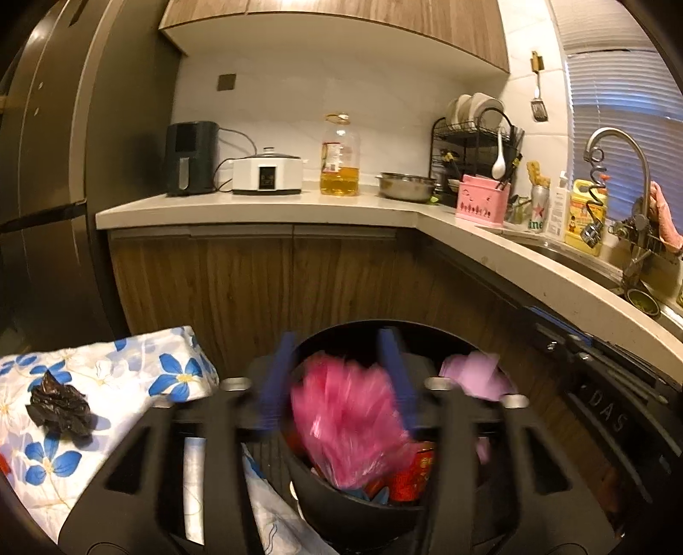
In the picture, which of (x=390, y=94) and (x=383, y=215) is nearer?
(x=383, y=215)

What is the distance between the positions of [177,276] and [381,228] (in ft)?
1.997

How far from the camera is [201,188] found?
85.8 cm

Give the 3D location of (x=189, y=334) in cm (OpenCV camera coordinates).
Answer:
(-25.1, 10.6, 37.8)

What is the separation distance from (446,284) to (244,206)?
535 mm

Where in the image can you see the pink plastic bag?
(348,423)

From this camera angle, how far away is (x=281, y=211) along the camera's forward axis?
2.097 ft

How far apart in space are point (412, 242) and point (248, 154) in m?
0.818

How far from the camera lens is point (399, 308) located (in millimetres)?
807

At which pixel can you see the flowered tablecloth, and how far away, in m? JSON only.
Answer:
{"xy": [128, 372], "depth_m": 0.251}

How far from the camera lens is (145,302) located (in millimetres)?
660

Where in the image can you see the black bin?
[342, 508]

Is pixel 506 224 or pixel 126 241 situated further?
pixel 506 224

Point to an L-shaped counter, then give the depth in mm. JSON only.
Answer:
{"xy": [299, 205], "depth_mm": 642}

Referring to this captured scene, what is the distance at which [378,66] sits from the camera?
0.981 meters

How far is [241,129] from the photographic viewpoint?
0.999m

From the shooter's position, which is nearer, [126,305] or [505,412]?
[505,412]

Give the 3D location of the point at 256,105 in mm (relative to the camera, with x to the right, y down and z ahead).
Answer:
(-375, -763, 972)

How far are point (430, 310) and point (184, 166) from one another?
3.122 ft

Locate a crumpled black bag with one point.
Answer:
(58, 408)

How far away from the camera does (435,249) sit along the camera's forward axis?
644 mm

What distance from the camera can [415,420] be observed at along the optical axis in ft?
0.220
